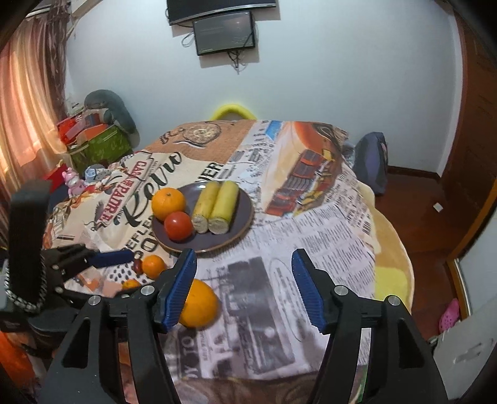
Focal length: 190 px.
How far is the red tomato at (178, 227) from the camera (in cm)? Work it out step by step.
Real span ≈ 4.8 cm
Endpoints: (172, 212), (183, 239)
Span in pixels = √((183 - 172)² + (239 - 212)²) = 29 px
Distance = focal length · real span / span in pixels = 190 · 4.8 / 29 = 31.4 cm
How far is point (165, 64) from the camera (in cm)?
106.3
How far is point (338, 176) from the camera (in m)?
0.429
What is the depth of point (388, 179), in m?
1.331
